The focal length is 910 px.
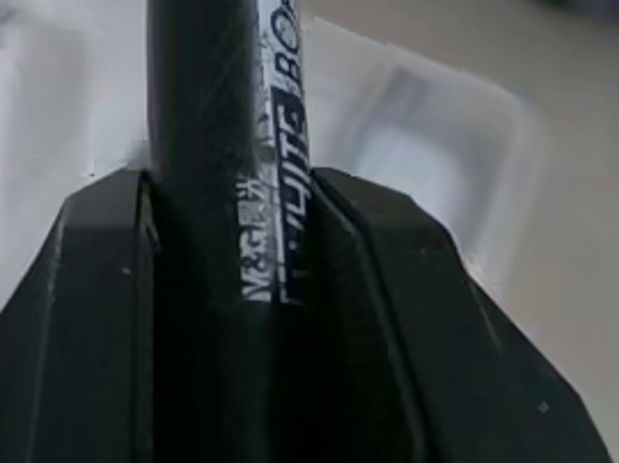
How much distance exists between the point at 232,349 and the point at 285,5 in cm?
4.5

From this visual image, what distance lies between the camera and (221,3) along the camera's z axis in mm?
101

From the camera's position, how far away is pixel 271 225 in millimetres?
86

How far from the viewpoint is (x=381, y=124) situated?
10.59 inches

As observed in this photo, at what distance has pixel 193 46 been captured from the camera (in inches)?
3.87

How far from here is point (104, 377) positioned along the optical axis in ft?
0.200

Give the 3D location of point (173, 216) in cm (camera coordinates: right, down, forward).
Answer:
(-1.4, -0.1, 8.8)

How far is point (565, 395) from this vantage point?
0.220 ft

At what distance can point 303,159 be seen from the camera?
3.74 inches

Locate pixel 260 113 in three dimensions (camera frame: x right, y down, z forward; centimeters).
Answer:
(-0.5, -1.2, 9.4)

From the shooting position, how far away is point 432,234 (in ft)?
0.255

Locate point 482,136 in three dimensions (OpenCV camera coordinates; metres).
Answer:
(0.049, -0.028, 0.272)

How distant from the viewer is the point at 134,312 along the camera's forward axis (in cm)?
6.6

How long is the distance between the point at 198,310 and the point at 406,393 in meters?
0.025
